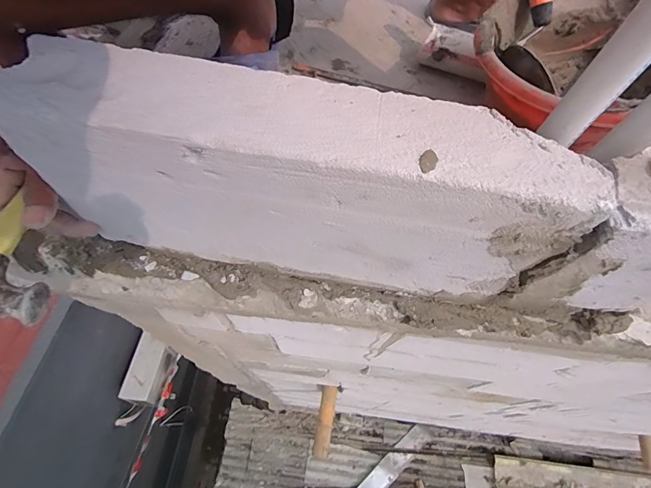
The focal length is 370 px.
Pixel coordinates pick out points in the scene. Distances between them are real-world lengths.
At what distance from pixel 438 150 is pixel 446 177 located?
2.2 centimetres

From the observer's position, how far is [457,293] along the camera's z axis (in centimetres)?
38.0

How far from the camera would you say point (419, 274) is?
35.4 centimetres

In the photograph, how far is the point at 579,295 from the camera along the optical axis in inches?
13.89

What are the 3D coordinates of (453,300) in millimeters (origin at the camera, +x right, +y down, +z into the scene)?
(137, 60, 393)

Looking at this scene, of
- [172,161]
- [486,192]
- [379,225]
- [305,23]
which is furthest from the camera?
[305,23]

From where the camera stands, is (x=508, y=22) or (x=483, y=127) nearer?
(x=483, y=127)

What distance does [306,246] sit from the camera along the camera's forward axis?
0.336 metres

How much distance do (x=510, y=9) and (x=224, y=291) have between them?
0.468 m

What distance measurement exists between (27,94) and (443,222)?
0.289 metres

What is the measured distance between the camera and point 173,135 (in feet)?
0.755

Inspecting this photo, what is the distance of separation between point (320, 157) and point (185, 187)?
0.384 feet

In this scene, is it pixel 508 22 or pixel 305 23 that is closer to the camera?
pixel 508 22

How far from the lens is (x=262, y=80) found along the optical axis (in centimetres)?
25.7

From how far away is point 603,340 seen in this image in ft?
1.351

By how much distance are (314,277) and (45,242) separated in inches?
11.67

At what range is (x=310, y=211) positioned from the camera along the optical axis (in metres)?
0.283

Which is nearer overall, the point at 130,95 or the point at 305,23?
the point at 130,95

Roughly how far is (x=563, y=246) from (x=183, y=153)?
277 mm

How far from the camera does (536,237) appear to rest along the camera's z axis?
26.2 centimetres

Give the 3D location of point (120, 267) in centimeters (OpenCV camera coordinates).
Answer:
(-21.9, 2.4, 40.5)

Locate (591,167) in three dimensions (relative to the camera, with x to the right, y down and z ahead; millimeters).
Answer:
(179, -52, 238)

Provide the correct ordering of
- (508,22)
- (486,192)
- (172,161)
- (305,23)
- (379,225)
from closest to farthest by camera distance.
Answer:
(486,192) → (172,161) → (379,225) → (508,22) → (305,23)
